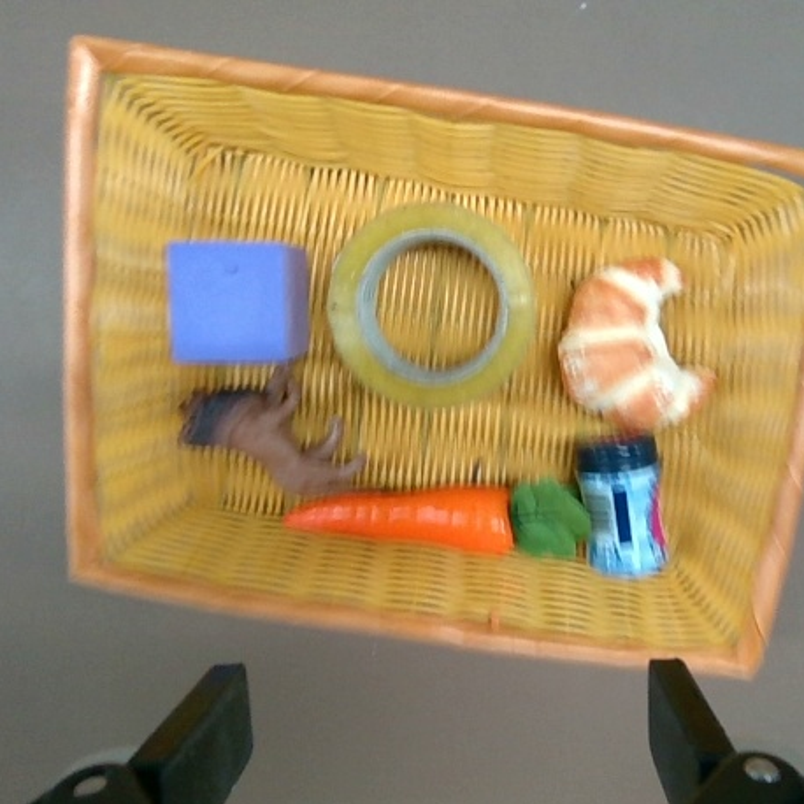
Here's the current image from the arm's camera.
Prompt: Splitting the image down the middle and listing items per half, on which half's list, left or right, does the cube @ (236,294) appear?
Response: left

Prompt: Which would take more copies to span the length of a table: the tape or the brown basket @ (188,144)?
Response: the tape

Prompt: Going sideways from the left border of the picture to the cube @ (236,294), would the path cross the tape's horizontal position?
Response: no

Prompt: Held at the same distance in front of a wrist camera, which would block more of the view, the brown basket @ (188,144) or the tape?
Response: the brown basket

